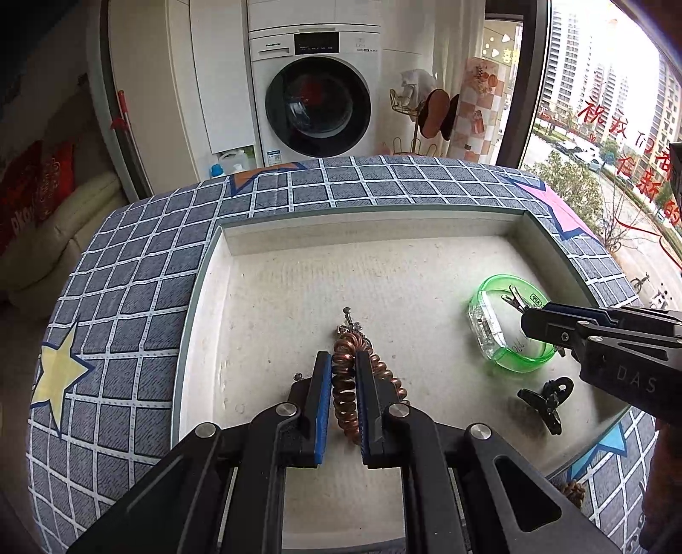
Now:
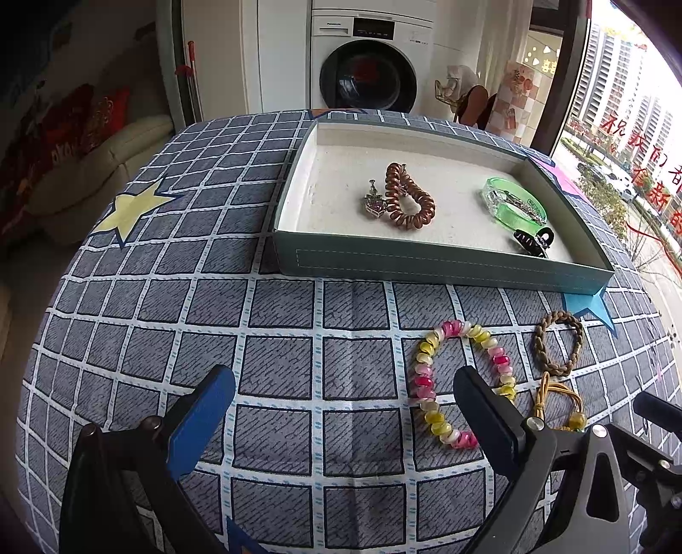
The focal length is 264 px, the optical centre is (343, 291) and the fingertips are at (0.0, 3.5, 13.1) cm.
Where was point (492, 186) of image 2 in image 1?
[484, 298]
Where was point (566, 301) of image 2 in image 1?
[573, 468]
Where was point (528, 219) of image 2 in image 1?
[536, 356]
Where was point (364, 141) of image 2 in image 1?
[295, 238]
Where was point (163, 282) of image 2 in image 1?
[108, 508]
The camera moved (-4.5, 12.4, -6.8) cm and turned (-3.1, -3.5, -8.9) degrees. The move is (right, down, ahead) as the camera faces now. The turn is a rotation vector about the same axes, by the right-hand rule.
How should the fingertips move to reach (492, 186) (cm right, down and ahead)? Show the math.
Same point in image 1: (484, 298)
Lens distortion: too large to triangulate
Estimated depth ≈ 22.1 cm
Right of the camera ≈ 15.1 cm
Down from the camera ≈ -10.6 cm
Offset = (right, down, depth) − fingertips = (15.1, -10.6, 22.1) − (0.0, 3.5, 13.1) = (15.1, -14.1, 9.0) cm
Between the fingers? no
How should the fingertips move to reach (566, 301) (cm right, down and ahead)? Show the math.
Same point in image 1: (573, 468)
Lens distortion: too large to triangulate
Estimated depth ≈ 16.5 cm
Right of the camera ≈ 19.0 cm
Down from the camera ≈ 0.9 cm
Offset = (right, down, depth) − fingertips = (19.0, 0.9, 16.5) − (0.0, 3.5, 13.1) = (19.0, -2.6, 3.4) cm
Between the fingers? no
